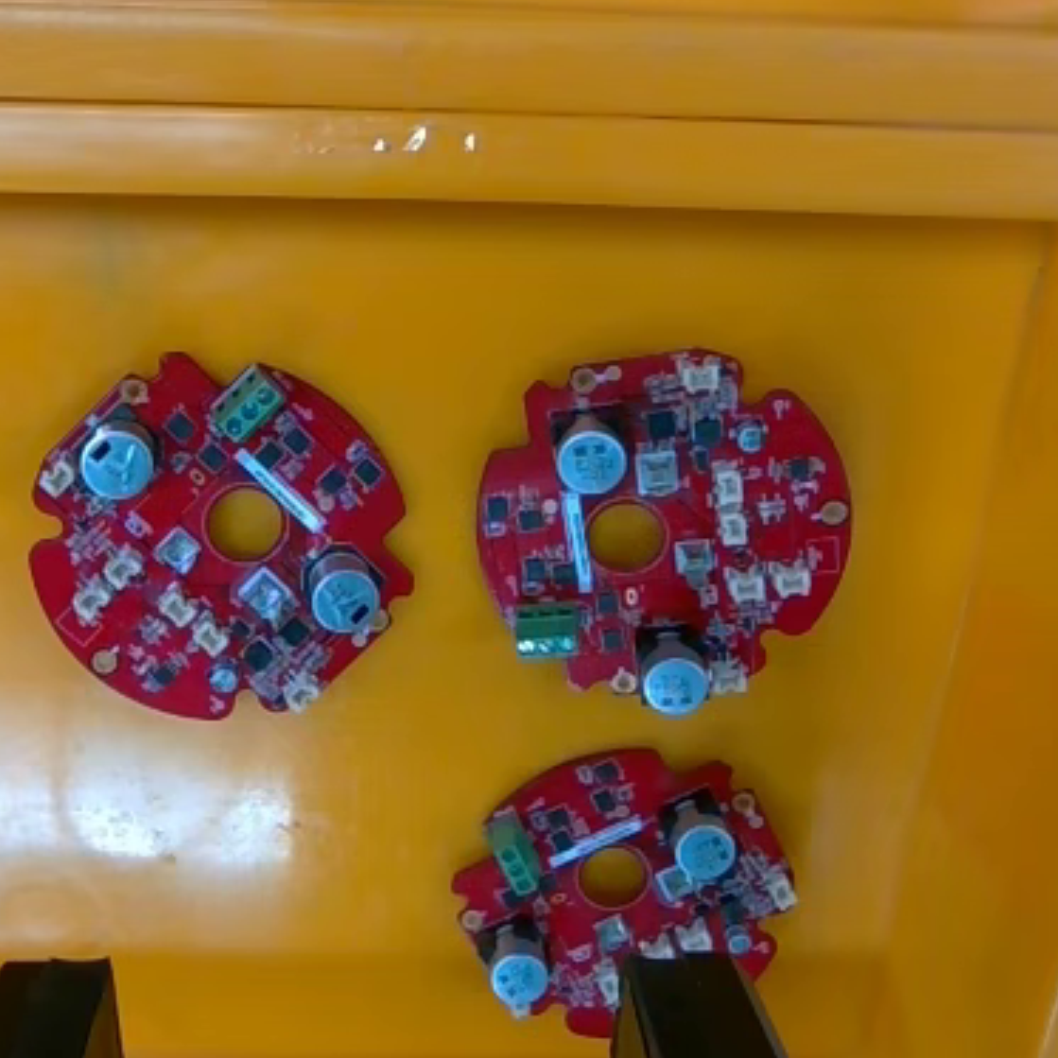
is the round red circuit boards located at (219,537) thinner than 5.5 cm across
no
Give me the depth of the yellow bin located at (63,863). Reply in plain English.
The camera is 32.0 cm from the yellow bin located at (63,863).
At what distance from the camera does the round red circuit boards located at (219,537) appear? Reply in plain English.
Its depth is about 28.1 cm.
